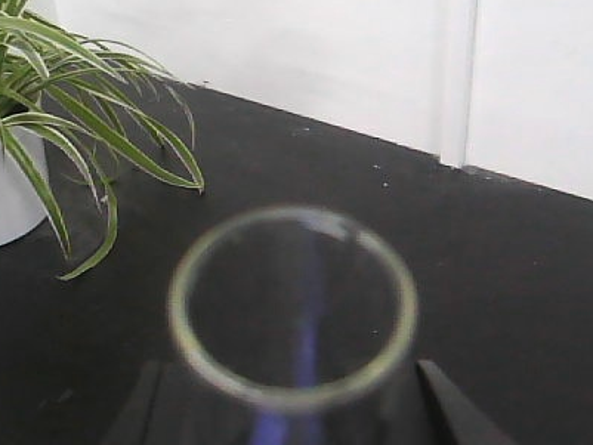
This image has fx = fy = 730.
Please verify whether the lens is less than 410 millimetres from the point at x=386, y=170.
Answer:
No
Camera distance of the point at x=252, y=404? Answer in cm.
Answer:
8.0 centimetres
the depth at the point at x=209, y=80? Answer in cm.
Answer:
103.6 centimetres
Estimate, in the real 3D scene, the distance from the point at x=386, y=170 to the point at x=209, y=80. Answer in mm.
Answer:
332 millimetres
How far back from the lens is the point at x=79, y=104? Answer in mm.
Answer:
779 millimetres
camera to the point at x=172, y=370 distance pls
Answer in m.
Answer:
0.114 metres
